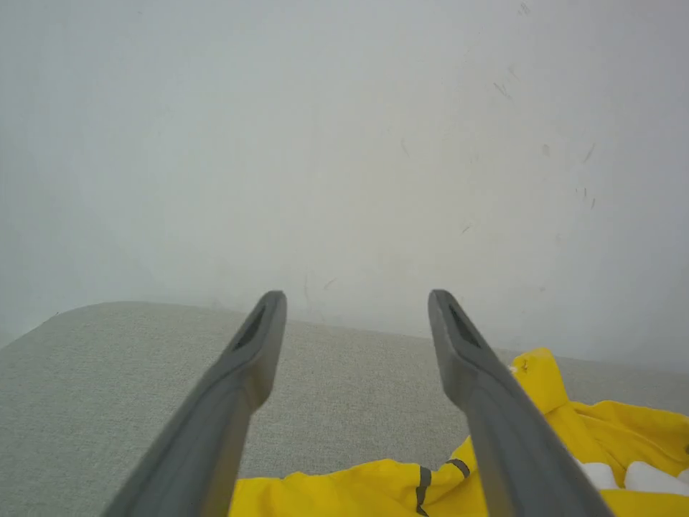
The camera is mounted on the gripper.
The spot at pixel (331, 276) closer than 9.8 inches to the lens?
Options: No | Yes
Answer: No
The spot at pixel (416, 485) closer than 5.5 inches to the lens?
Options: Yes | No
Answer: No
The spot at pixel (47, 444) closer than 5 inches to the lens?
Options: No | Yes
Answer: No
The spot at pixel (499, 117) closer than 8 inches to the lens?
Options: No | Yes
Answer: No
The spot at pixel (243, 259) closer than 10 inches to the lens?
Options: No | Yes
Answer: No
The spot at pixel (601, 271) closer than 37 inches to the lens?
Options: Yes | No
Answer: Yes
